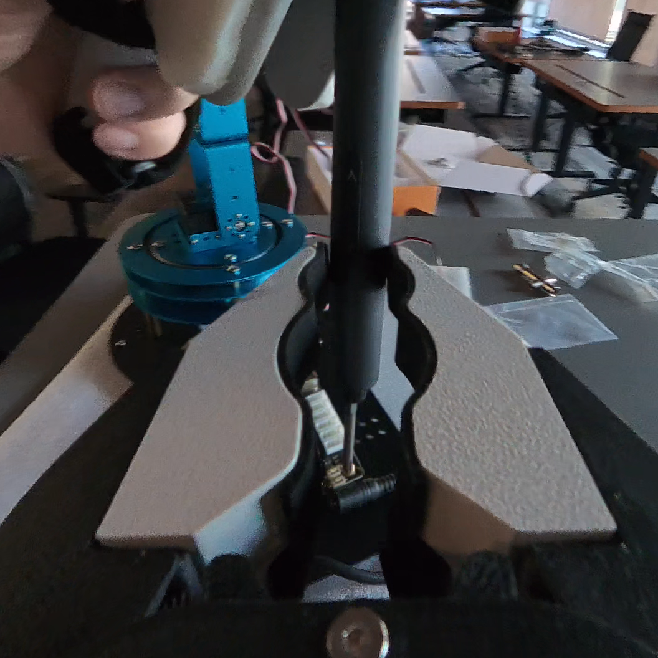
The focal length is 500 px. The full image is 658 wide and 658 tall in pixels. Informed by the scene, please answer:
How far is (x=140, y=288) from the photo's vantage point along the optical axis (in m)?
0.307

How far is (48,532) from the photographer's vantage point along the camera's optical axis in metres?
0.069

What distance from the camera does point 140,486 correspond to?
7.4cm

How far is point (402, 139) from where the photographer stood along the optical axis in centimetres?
169.3

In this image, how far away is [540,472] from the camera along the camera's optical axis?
0.233ft

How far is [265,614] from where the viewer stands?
0.183 ft

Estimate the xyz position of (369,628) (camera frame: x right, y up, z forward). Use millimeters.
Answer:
(5, -31, 54)

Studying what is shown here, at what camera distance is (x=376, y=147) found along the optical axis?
119 millimetres

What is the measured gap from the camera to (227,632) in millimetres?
54

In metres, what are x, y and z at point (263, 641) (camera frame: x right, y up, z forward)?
(-0.006, -0.031, 0.054)

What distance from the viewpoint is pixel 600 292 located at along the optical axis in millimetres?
421
